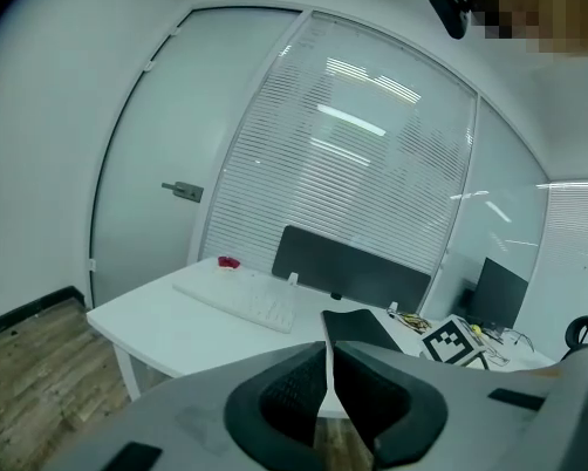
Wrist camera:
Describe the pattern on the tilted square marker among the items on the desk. Blocky black-and-white squares
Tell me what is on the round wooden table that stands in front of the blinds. The table in front of the blinds isn't round or wooden; it is a white table with straight edges, holding a wide dark screen-like panel and a few other items.
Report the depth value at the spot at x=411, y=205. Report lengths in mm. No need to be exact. Roughly 762 millimetres.
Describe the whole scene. This is an office-like room seen from a low, tilted angle, with the dark jaws of a gripper at the bottom of the view. A white table holds a wide dark panel, a small red object and some cables, with a dark monitor further to the right. Behind it are a closed door with a metal handle and large glass panels, some covered by horizontal blinds.
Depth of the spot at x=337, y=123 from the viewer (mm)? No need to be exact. Looks like 759 millimetres.
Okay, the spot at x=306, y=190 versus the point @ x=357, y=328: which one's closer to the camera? Going with the point @ x=357, y=328.
